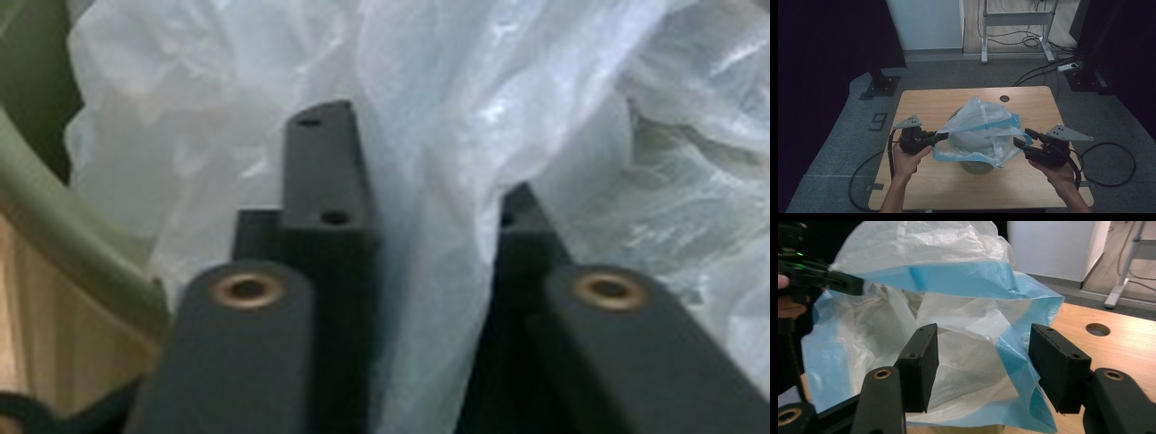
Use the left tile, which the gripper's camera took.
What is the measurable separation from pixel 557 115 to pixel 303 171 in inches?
1.22

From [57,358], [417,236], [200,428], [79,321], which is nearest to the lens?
[200,428]

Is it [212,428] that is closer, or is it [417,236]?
[212,428]

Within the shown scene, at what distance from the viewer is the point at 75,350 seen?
0.607 ft

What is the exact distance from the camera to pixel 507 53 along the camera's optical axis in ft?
0.319

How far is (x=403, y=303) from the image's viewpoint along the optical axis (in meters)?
0.089

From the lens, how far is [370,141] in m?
0.104

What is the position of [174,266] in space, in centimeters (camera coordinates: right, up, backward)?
(-3.5, -0.8, -13.2)

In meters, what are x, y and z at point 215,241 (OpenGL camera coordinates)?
(-0.029, -0.004, -0.135)

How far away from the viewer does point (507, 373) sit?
3.41 inches

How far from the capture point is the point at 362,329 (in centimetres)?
8.5

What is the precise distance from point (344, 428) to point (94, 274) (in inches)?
2.74

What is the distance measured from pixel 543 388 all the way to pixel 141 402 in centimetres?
3.9

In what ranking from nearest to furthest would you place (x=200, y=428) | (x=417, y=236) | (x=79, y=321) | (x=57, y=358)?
(x=200, y=428) < (x=417, y=236) < (x=79, y=321) < (x=57, y=358)

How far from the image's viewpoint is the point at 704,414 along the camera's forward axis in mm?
63

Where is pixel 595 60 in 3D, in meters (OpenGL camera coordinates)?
(0.026, 0.019, -0.099)

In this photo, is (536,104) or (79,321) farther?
(79,321)

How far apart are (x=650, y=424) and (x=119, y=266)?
0.322 feet

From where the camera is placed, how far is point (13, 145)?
5.66 inches

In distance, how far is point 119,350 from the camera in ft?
0.566

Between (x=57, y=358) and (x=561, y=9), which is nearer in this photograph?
(x=561, y=9)
